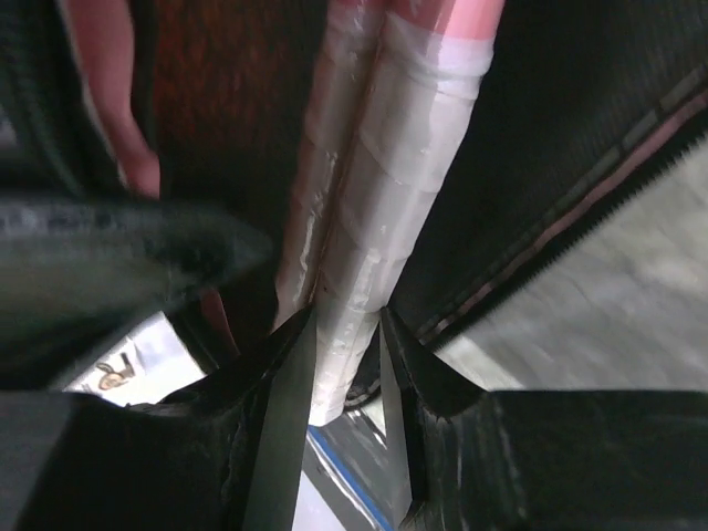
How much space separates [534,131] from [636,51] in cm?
2.7

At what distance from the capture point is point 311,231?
0.418 feet

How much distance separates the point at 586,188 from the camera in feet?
0.346

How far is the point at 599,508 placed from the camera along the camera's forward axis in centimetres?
2.9

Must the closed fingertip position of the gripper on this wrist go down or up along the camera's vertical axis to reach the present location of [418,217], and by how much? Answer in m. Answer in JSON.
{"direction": "up", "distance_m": 0.030}

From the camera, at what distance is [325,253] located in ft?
0.426

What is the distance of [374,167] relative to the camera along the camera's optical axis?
3.93 inches

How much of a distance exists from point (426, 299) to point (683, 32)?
105 millimetres

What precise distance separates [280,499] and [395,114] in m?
0.082

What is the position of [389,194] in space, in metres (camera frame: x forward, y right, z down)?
(0.103, 0.006, -0.016)

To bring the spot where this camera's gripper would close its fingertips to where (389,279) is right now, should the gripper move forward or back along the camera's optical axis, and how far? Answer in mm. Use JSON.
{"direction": "back", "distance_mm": 24}

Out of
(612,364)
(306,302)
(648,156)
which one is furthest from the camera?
(306,302)

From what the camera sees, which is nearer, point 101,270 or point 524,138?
point 101,270

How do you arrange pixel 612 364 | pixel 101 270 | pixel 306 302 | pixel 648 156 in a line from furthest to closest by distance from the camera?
pixel 306 302 → pixel 612 364 → pixel 648 156 → pixel 101 270

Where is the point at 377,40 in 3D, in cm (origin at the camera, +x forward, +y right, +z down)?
(9.2, 0.3, -4.7)

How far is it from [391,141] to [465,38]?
2.5cm

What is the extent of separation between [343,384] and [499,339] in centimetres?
6.0

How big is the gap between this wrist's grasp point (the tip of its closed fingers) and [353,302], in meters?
0.021

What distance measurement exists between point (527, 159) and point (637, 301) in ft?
0.146

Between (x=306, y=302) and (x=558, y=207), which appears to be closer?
(x=558, y=207)

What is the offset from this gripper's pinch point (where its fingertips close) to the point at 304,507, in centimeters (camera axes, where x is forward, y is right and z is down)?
(19.1, -4.0, 17.4)

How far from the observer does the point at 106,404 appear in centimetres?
3.5

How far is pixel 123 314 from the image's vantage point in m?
0.074

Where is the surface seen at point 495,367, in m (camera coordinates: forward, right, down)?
(0.148, 0.045, 0.036)

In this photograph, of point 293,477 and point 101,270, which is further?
point 293,477

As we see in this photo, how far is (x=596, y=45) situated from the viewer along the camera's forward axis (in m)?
0.093

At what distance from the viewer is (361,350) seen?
152 mm
